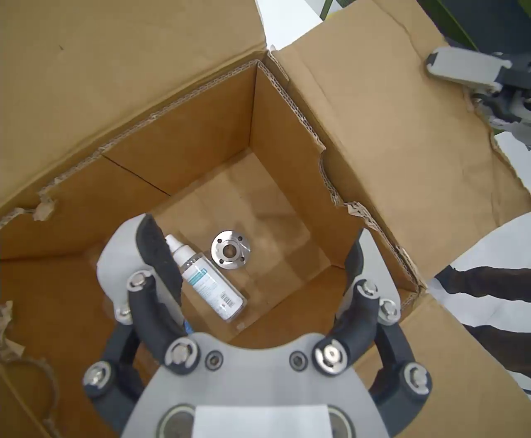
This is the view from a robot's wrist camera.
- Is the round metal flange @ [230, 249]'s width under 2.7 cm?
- Nope.
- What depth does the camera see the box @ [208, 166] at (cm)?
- 27.8 cm.
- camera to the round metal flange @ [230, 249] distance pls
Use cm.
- 28.8 cm.
